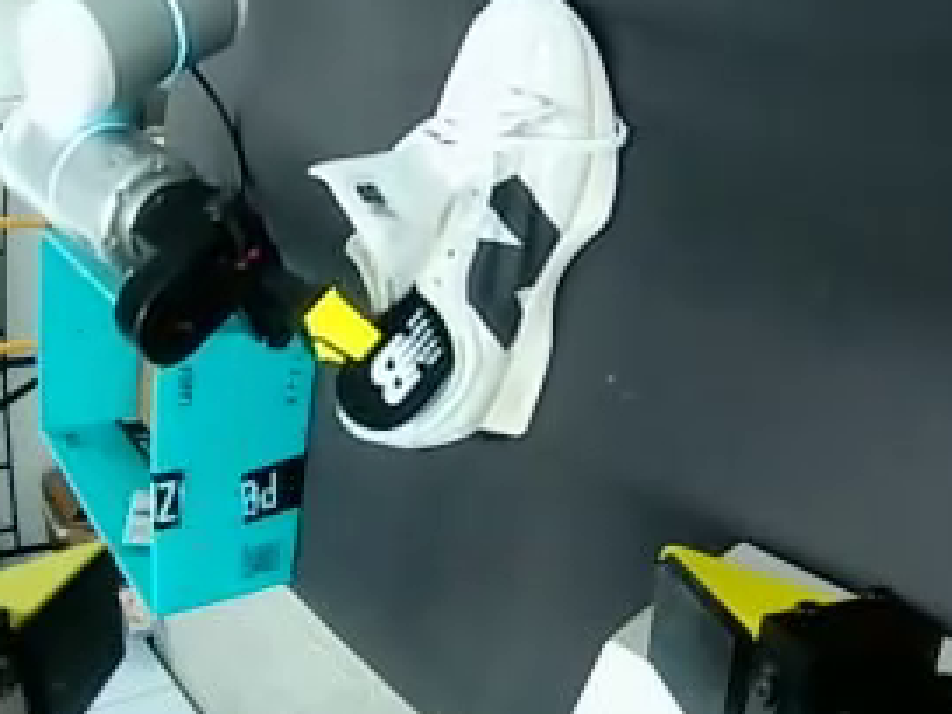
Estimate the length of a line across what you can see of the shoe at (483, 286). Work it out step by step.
Real size ≈ 24.8 cm
Edges: (457, 52), (501, 435)
Size in pixels = √((501 − 457)² + (435 − 52)²) = 386 px
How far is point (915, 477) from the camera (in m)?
0.284
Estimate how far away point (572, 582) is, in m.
0.455
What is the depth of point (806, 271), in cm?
32.8
